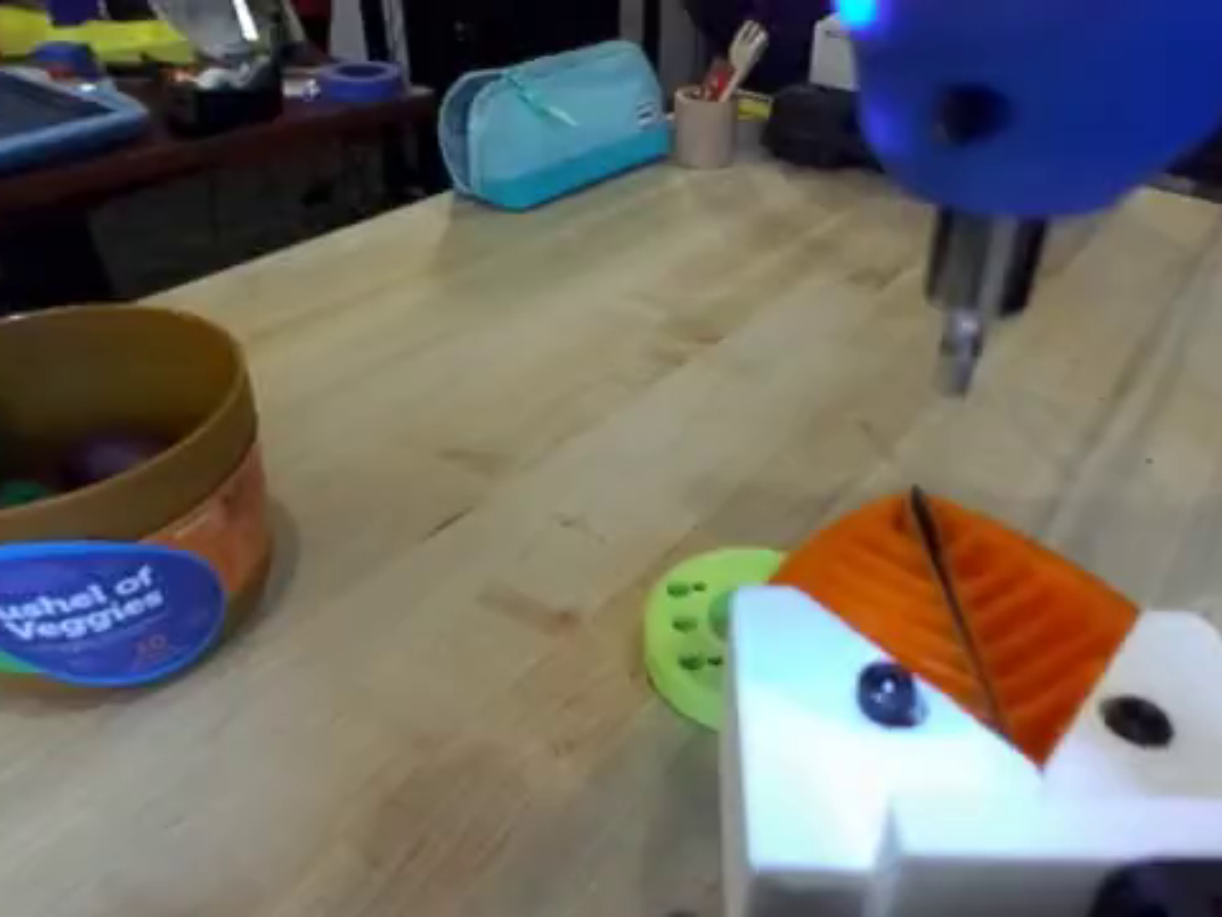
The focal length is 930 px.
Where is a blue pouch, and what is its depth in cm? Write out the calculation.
Location: (561, 115)
Edge pixels: (537, 59), (567, 191)
Apparent size = sqrt((567 - 537)^2 + (191 - 59)^2) = 135 px
Actual size ≈ 10.7 cm
Distance = focal length * actual size / apparent size = 930 * 10.7 / 135 = 73.7 cm
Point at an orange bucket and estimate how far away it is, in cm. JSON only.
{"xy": [72, 497], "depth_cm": 29.3}
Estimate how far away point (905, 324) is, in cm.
62.9
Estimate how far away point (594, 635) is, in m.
0.39
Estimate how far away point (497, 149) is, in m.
0.73
